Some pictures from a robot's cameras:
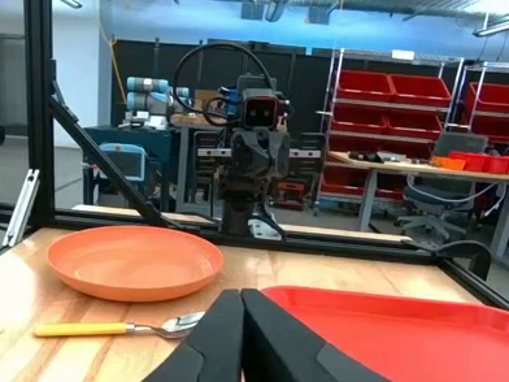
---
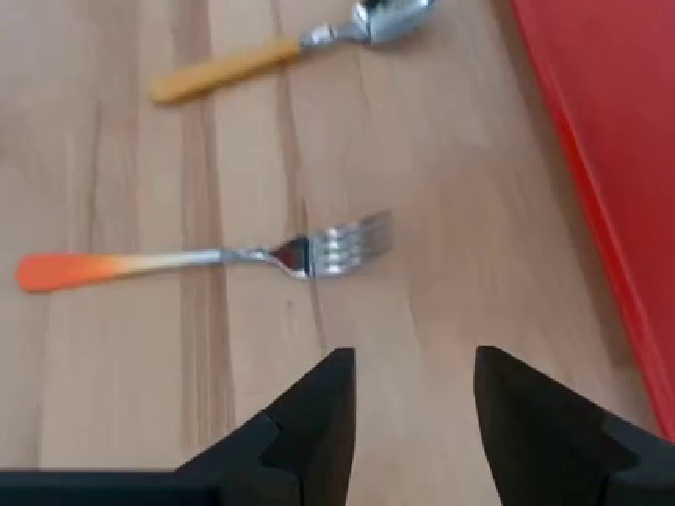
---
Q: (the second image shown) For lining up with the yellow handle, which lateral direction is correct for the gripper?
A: Left.
